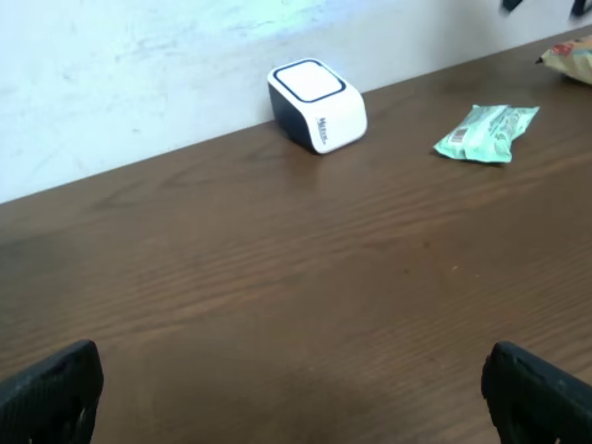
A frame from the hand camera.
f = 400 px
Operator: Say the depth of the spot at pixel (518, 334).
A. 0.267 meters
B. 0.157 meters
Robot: A
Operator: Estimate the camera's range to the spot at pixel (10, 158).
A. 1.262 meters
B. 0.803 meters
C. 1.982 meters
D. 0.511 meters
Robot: D
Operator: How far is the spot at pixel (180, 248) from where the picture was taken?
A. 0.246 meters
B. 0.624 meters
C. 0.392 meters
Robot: C
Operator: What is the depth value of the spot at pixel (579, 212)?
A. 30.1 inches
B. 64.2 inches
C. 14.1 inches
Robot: C
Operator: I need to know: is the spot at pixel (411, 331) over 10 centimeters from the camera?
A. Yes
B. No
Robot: A
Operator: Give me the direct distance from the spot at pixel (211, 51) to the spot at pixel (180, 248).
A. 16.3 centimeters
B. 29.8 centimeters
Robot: B
